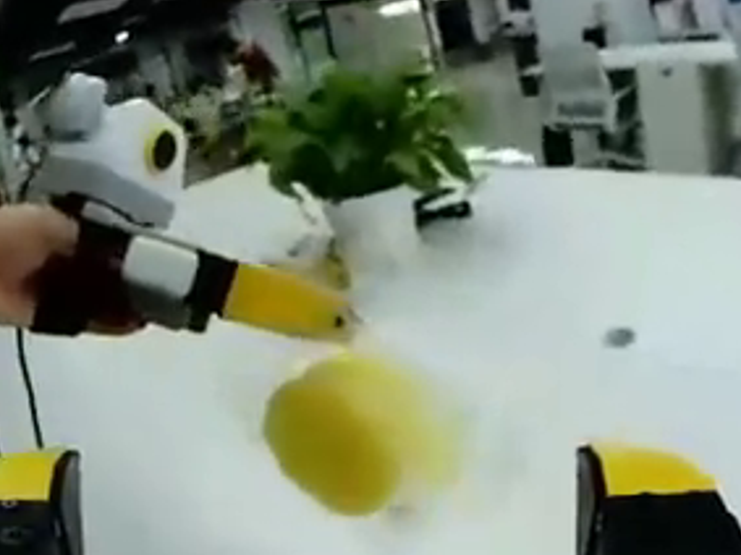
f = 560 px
Work out the camera-relative left/right, up/down and forward/back move that takes the white pot near (378, 236) to the spot where the potted plant near (365, 142) is. In inches, please.
left: 1 in, then up: 6 in, then back: 2 in
Does the white pot near (378, 236) span less than 3 in in width?
nope
